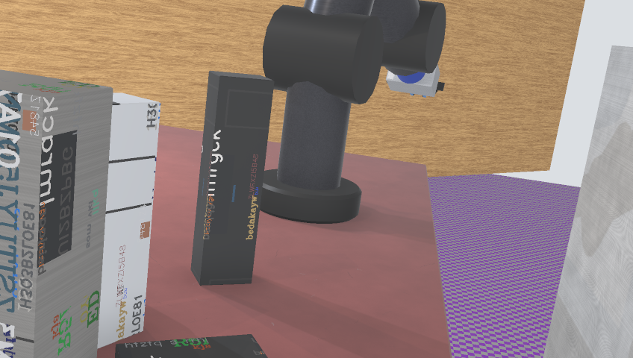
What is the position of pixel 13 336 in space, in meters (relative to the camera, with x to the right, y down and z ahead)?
(-0.147, 0.077, 0.339)

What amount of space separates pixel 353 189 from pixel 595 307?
482 mm

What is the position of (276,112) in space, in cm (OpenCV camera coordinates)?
(-20.9, -35.0, 364.9)

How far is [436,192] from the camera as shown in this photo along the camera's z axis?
411.3cm

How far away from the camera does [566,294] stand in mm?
1259

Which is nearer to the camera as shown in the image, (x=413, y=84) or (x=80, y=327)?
(x=80, y=327)

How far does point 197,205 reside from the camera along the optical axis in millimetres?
621

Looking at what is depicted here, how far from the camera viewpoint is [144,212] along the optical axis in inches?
19.04

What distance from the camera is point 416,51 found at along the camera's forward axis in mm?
1008

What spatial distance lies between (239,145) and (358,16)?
295 mm

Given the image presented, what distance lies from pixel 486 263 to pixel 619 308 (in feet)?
6.448

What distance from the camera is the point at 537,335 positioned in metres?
2.270

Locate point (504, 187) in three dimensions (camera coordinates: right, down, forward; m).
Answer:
(1.209, 0.055, 4.488)

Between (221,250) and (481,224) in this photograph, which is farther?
(481,224)

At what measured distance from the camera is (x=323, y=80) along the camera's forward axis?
0.809m

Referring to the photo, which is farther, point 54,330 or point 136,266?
point 136,266

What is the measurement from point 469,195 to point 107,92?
12.805 feet

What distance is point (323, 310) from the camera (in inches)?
23.17

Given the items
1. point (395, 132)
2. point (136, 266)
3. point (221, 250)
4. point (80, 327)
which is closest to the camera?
point (80, 327)

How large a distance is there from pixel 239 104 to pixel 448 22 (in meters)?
3.881

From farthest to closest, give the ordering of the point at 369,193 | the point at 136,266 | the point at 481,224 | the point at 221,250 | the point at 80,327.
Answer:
the point at 481,224 > the point at 369,193 > the point at 221,250 > the point at 136,266 > the point at 80,327

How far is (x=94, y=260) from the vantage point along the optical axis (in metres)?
0.383

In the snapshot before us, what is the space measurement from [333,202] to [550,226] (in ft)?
10.159
